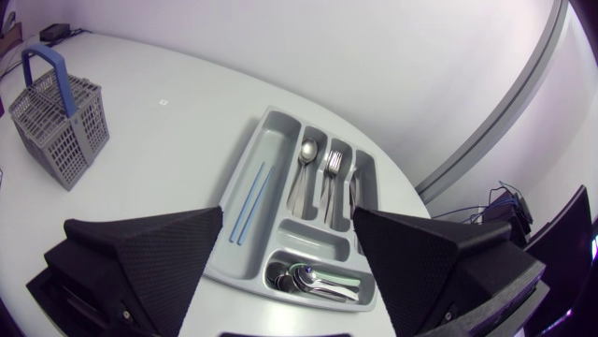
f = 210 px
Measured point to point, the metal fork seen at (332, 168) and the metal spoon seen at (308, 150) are 6.8 cm apart.
